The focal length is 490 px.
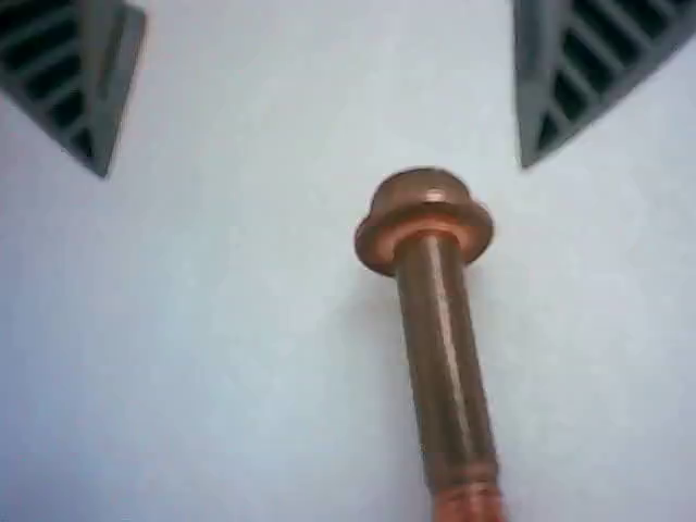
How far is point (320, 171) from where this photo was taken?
175mm

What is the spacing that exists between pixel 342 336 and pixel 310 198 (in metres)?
0.061

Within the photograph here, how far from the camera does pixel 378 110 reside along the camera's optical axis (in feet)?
0.546

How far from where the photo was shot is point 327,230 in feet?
0.603

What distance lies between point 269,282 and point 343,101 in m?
0.074

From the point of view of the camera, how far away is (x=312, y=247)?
0.187m

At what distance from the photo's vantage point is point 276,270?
0.191m

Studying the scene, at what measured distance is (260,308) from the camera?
19.7cm

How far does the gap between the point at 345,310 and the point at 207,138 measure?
84 millimetres

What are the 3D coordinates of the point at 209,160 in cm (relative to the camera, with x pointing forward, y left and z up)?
(17.2, 4.8, 3.5)

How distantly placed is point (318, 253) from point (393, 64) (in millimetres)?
72

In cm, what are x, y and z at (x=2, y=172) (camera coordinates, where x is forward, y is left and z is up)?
(17.1, 12.0, 3.1)

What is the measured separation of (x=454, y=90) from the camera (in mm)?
164

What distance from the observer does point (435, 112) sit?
0.548 ft
